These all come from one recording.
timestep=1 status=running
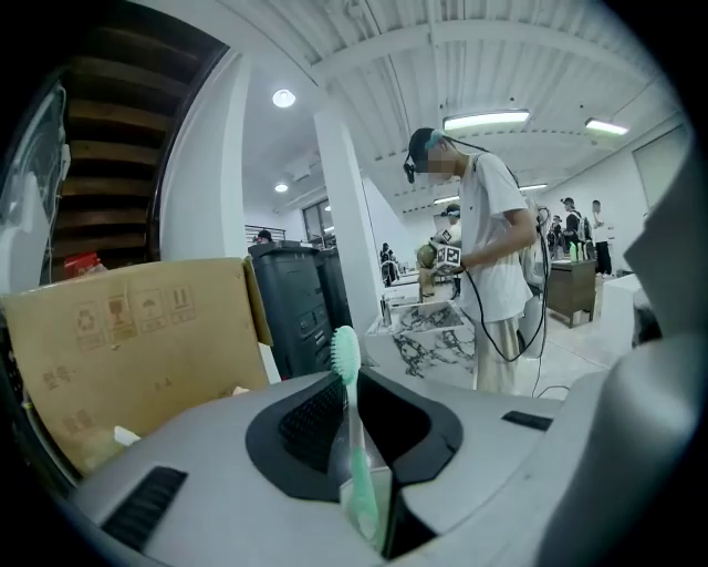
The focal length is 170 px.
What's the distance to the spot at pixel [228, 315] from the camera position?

The distance between the lens and the spot at pixel [228, 315] is 12.7in.

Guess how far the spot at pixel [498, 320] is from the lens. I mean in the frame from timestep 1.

Seen from the camera, the spot at pixel [498, 320] lies at a depth of 21.1in.

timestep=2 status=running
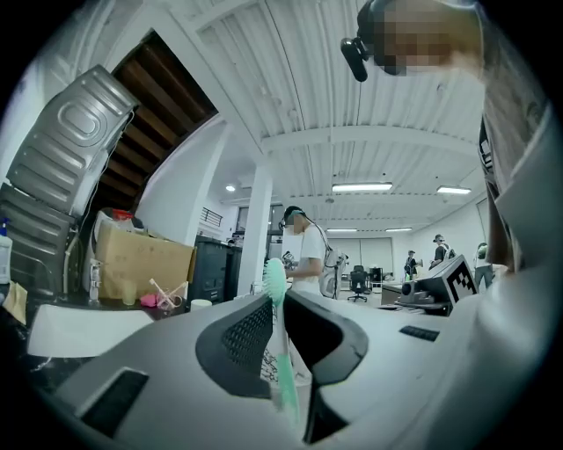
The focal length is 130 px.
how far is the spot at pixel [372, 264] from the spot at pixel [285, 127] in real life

The vector from the spot at pixel [285, 127] to the spot at pixel [372, 264] has a length of 208.2in.

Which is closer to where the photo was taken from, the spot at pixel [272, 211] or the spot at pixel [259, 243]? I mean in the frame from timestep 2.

Looking at the spot at pixel [272, 211] and the spot at pixel [259, 243], the camera sits closer to the spot at pixel [259, 243].

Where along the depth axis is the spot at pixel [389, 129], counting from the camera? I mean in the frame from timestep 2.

The distance from the camera to the spot at pixel [389, 129] is 48.0in.

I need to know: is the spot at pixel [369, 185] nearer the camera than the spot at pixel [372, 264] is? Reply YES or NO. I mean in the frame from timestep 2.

YES

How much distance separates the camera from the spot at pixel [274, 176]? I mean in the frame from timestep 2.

The spot at pixel [274, 176] is at a depth of 86.7in.

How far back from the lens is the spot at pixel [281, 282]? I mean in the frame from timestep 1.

Along the camera's viewing axis, the spot at pixel [281, 282] is 33.5in out.

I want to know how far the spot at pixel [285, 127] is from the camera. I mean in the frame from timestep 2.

The image puts the spot at pixel [285, 127] at a depth of 61.6in.

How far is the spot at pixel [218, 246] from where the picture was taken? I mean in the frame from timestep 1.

The camera sees the spot at pixel [218, 246] at a depth of 19.4in.

